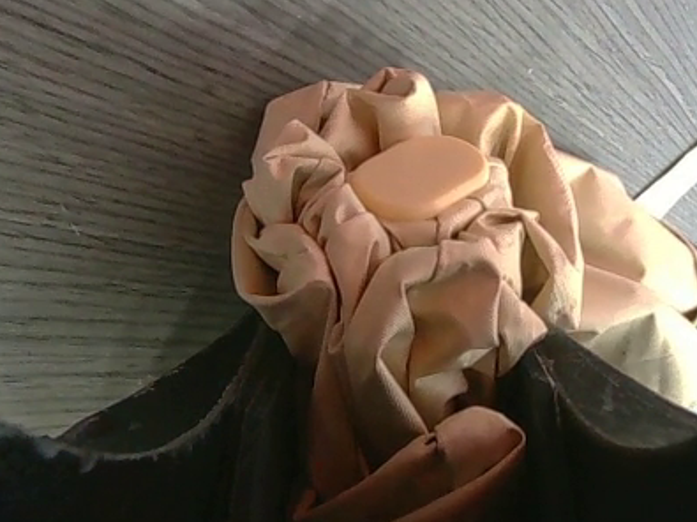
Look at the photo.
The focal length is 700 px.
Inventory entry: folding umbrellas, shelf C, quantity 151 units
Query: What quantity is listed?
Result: 151 units
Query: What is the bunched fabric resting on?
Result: A grey wood-grain surface
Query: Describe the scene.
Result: A bunched-up piece of peach-beige fabric, which looks like a folded umbrella, lies between two dark gripper fingers. A smooth rounded piece sits among its folds. Beneath is a grey surface with a wood-grain pattern, and a thin white strip shows at the right.
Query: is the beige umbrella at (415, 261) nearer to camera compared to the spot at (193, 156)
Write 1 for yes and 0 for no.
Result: 1
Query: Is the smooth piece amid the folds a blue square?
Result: No, the smooth piece amid the folds is a peach-coloured oval.
